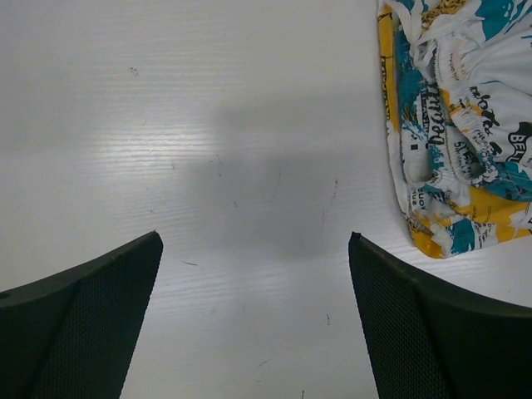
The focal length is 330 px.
Are my finger tips less than 0.29 m off from the shorts @ column 453, row 133? Reply YES or NO.
YES
